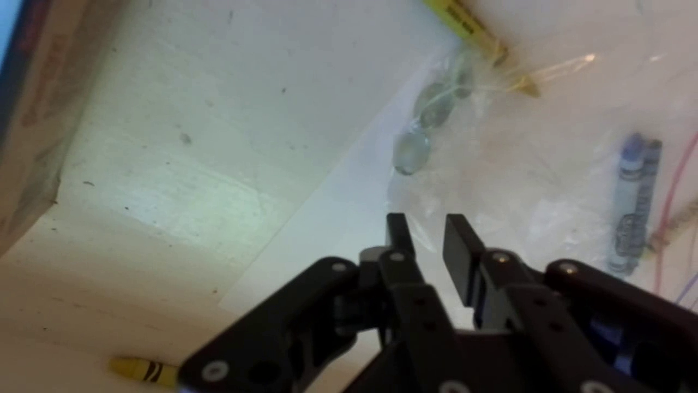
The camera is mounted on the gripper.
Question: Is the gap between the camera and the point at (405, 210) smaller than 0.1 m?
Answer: No.

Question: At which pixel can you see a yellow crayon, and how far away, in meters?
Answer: (464, 22), 0.140 m

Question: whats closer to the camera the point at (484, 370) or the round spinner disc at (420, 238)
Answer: Not found.

